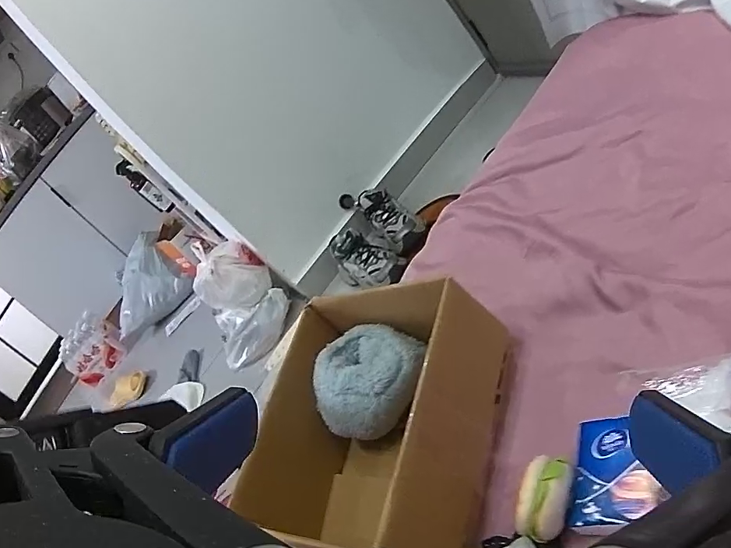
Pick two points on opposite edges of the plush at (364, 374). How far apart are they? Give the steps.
Physical size ≈ 9.3 cm
Opposite edges: (347, 438), (379, 324)
Apparent size = √((379 − 347)² + (438 − 324)²) = 118 px
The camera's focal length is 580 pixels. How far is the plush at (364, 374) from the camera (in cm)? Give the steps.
Depth = focal length × physical size / apparent size = 580 × 9.3 / 118 = 45.7 cm
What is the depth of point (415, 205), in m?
1.581
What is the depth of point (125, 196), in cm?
223.7
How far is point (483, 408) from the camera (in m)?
0.391
